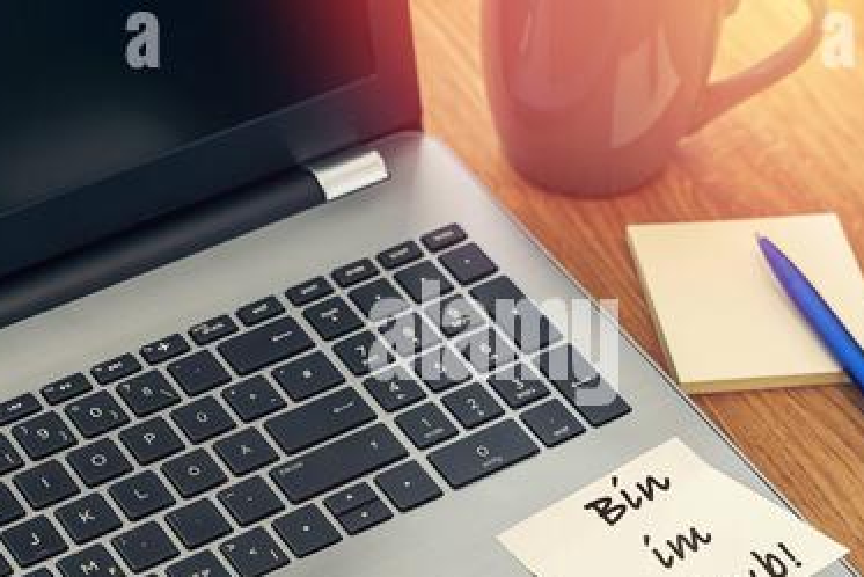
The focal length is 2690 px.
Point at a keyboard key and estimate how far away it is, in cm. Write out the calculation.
Location: (337, 462)
Edges: (276, 485), (397, 441)
Size in pixels = √((397 - 276)² + (485 - 441)²) = 129 px
True size ≈ 3.6 cm
Distance = focal length × true size / size in pixels = 2690 × 3.6 / 129 = 75.1 cm
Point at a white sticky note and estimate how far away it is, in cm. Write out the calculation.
Location: (668, 550)
Edges: (501, 541), (844, 554)
Size in pixels = √((844 - 501)² + (554 - 541)²) = 343 px
True size ≈ 9.3 cm
Distance = focal length × true size / size in pixels = 2690 × 9.3 / 343 = 72.9 cm
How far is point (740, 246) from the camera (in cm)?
83.2
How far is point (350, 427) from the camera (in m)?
0.756
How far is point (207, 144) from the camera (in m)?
0.797
